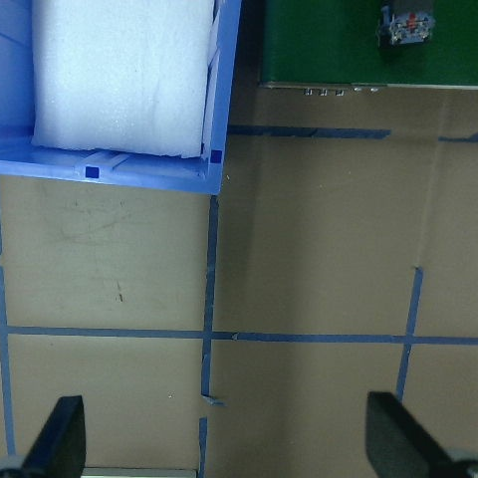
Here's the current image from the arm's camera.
Robot, how far forward along the gripper's pointing direction is the foam from your fingertips? (in cm) Roughly is fine. Spell it out. -> thirty centimetres
Is the foam located on the left relative to the gripper in this image? Write 1 for yes and 0 for no. -> 1
